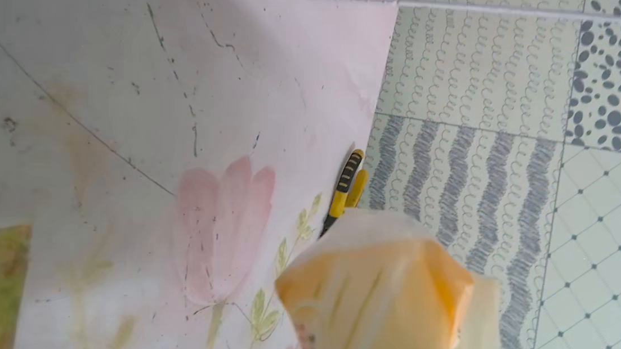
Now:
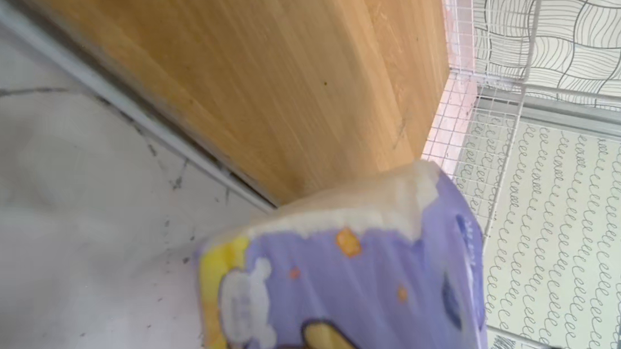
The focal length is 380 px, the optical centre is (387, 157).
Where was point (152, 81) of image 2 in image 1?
out of view
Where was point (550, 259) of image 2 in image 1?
[506, 52]
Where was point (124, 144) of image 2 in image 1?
out of view
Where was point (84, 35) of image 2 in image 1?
out of view
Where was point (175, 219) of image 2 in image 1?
out of view
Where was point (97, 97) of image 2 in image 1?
out of view
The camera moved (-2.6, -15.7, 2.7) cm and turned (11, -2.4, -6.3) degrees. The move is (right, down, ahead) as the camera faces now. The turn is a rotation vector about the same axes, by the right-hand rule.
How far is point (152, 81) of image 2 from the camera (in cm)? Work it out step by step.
Match in image 1: out of view, so can't triangulate
Depth ≈ 9.1 cm
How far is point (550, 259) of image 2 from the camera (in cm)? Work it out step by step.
Match in image 1: (506, 52)
Lens distortion: small, but non-square pixels can throw off triangulation
Depth ≈ 56.2 cm
